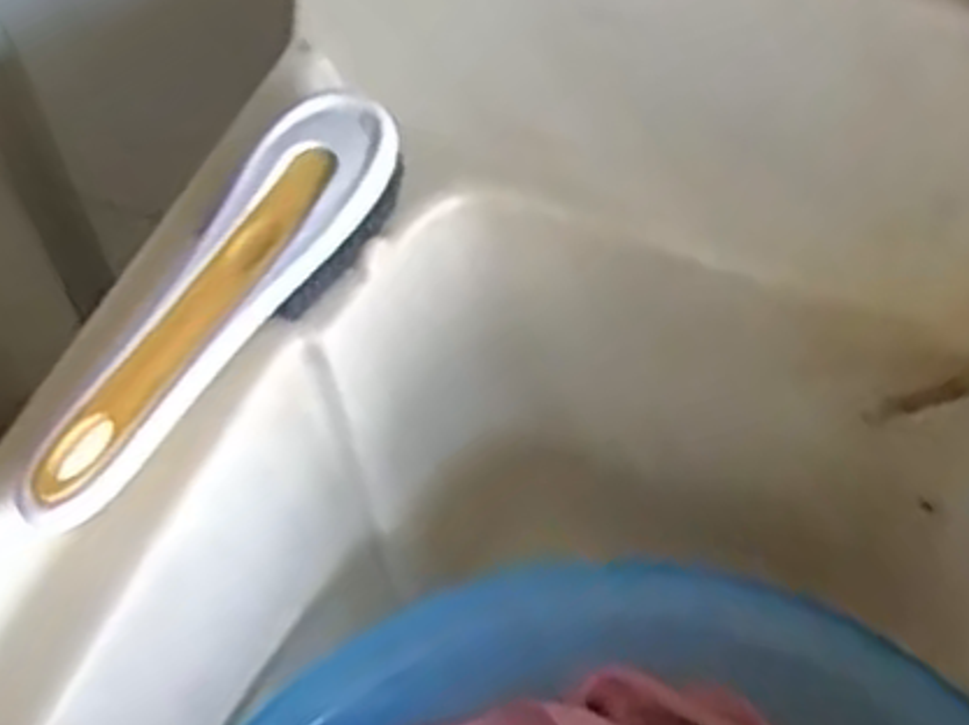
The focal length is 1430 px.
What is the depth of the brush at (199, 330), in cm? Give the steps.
Edge pixels: (372, 101), (67, 529)
Physical size across the line of sight ≈ 18.5 cm
Size in pixels = √((372 − 67)² + (529 − 101)²) = 526 px
Depth = focal length × physical size / size in pixels = 1430 × 18.5 / 526 = 50.3 cm
